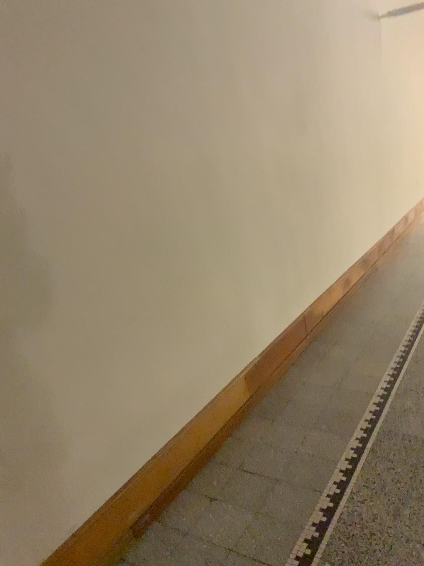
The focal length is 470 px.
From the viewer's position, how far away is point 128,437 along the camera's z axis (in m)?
1.84

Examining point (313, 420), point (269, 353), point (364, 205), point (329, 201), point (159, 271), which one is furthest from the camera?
point (364, 205)

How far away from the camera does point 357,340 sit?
322 centimetres

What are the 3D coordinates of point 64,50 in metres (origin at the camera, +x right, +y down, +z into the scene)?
(-0.48, -0.74, 1.53)

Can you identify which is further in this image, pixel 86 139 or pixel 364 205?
pixel 364 205

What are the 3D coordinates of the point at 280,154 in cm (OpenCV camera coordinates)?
(44, -77, 294)

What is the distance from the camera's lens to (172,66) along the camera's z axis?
2.02 m

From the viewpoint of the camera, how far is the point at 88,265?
165cm

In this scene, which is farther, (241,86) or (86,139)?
(241,86)

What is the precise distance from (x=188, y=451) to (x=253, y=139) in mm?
1692

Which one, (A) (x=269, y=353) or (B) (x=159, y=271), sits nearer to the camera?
(B) (x=159, y=271)

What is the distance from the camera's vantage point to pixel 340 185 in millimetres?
3887

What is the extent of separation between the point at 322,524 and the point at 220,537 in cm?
39

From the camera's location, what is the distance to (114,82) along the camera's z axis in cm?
173

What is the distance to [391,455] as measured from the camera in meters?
2.06

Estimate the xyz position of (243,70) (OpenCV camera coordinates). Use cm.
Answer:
(17, -111, 253)

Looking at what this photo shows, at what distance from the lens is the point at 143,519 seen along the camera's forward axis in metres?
1.86

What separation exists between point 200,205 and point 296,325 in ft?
4.27

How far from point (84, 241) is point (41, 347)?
39 cm

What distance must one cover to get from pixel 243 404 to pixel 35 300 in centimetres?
144

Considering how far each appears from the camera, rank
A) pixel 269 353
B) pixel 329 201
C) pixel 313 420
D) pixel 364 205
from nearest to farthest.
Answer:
pixel 313 420 < pixel 269 353 < pixel 329 201 < pixel 364 205

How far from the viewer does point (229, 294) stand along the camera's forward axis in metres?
2.46

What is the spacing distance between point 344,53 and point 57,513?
13.1 feet
